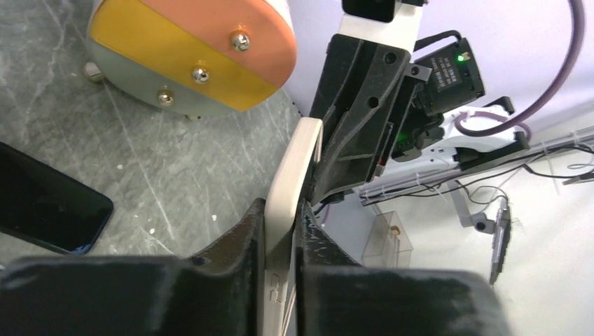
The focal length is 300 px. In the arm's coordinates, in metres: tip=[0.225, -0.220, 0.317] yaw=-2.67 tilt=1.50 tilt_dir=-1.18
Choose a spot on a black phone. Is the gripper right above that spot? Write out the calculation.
Black phone: pixel (56, 213)
Where the gripper would land: (70, 286)
Gap right in the image ≈ -0.042 m
Gap up in the image ≈ 0.066 m
Image right, in the arm's axes = (cos(yaw), sin(yaw)) = (cos(-2.67), sin(-2.67)) = (-0.891, -0.454)
Image up, in the arm's axes = (-sin(yaw), cos(yaw)) = (0.454, -0.891)
Move = gap right × image right + gap up × image up = -0.042 × (-0.891, -0.454) + 0.066 × (0.454, -0.891) = (0.067, -0.040) m
New position = tip + move = (0.225, -0.220) + (0.067, -0.040) = (0.292, -0.260) m
Distance to move = √(0.067² + (-0.040)²) = 0.078 m
Lined up (within 0.02 m)? 0.078 ≥ 0.02, so no
